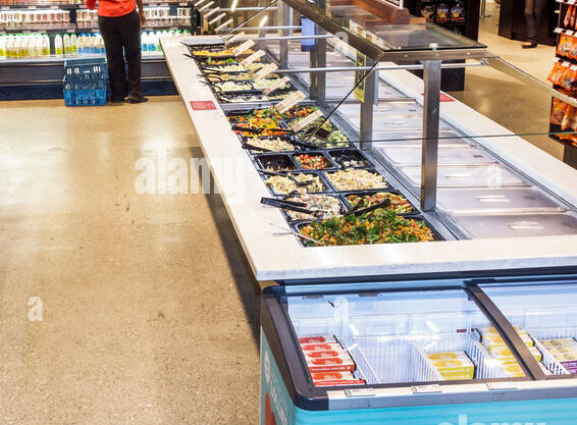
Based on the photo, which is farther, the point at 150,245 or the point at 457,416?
the point at 150,245

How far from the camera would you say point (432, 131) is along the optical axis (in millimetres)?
4354

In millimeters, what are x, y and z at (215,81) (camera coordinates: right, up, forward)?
(-525, 937, 6902)

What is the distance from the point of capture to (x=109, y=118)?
32.9ft

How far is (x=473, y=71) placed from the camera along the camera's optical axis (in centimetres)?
1310

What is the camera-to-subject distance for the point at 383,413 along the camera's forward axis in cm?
302

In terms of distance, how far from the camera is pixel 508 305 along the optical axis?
3758 millimetres

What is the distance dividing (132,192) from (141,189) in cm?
11

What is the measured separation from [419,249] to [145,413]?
5.06 ft

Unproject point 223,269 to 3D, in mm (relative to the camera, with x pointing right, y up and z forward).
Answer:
(-418, -365, 6177)

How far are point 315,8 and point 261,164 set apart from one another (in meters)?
1.23

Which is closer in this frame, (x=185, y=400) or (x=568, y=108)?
(x=185, y=400)

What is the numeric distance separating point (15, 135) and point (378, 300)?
6.52m

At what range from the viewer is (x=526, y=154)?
16.9 ft

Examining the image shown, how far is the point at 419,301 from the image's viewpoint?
370 centimetres

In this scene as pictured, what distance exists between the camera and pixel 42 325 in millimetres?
5331

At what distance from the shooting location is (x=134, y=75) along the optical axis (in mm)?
10674

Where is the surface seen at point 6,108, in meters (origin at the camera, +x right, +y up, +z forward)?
(-3.14, 1.16, 10.57)

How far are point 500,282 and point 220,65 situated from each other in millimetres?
4106

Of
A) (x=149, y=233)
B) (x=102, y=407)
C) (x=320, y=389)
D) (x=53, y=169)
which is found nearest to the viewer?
(x=320, y=389)

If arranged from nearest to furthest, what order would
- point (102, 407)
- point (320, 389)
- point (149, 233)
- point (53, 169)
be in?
1. point (320, 389)
2. point (102, 407)
3. point (149, 233)
4. point (53, 169)

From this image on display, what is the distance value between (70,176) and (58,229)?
129 cm
